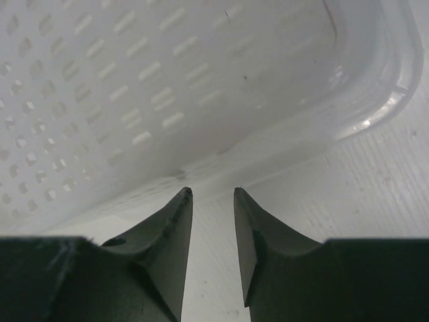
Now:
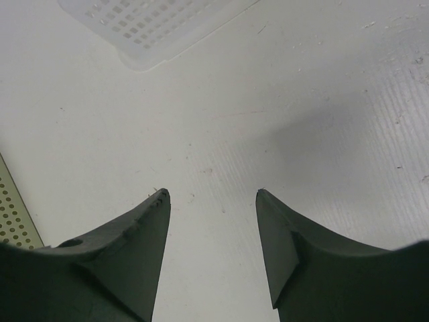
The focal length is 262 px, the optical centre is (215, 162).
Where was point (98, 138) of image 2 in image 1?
hidden
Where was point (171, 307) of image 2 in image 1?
out of view
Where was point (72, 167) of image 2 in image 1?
hidden
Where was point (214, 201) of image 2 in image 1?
out of view
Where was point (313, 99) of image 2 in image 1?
hidden
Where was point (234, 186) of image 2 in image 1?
out of view
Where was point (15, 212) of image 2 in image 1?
out of view
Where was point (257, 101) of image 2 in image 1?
hidden
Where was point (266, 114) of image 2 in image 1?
hidden
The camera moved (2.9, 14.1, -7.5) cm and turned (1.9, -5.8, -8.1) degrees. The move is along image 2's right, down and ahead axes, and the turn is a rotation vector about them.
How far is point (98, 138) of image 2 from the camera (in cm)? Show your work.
Match in image 1: hidden, so can't triangulate
Depth ~ 38.0 cm
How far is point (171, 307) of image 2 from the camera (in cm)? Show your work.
Match in image 1: out of view, so can't triangulate
Depth ~ 37.6 cm
